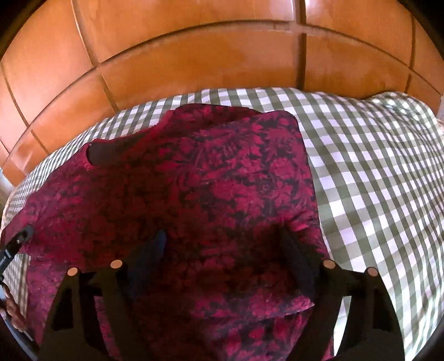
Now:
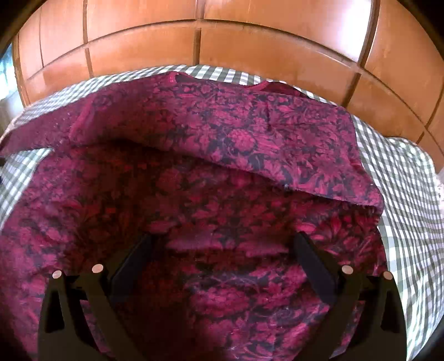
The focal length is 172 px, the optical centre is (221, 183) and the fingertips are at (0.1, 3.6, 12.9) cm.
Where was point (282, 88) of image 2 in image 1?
[186, 116]
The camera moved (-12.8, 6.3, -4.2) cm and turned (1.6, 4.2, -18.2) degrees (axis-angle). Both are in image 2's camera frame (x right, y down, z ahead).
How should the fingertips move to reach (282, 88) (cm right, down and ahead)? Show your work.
Same point in image 1: (186, 116)
Lens distortion: too large to triangulate
Depth by eye ≈ 23.5 cm
Right of the camera ≈ 9.9 cm
Down from the camera ≈ -15.4 cm
Offset = (right, down, depth) − fingertips = (9.9, -15.4, 23.5) − (0.1, 3.6, 12.9) = (9.8, -19.0, 10.6) cm
If I closed now, would that point be between the fingertips? no
